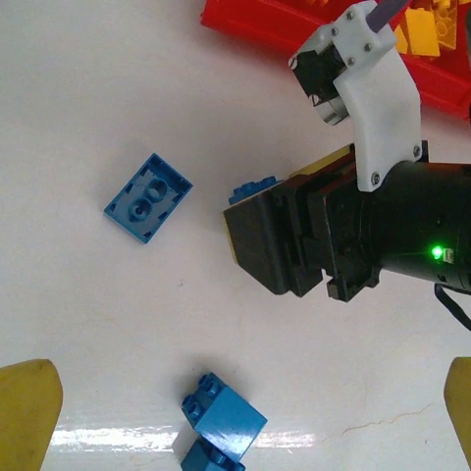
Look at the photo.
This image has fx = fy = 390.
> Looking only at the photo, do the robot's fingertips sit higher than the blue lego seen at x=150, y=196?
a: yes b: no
b
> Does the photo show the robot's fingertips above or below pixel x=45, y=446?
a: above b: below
a
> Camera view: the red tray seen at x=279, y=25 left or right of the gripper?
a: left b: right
b
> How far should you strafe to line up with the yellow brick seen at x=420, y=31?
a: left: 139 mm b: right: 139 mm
b
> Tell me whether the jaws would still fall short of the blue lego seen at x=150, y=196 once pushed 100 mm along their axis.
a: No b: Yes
b
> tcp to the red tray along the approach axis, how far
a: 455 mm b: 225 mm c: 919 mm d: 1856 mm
b
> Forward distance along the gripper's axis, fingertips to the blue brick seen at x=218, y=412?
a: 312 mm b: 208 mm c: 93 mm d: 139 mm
c
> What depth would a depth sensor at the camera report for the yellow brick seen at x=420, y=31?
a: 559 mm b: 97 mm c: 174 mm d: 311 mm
d
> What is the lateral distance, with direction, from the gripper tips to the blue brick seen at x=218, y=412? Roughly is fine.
Left: 19 mm
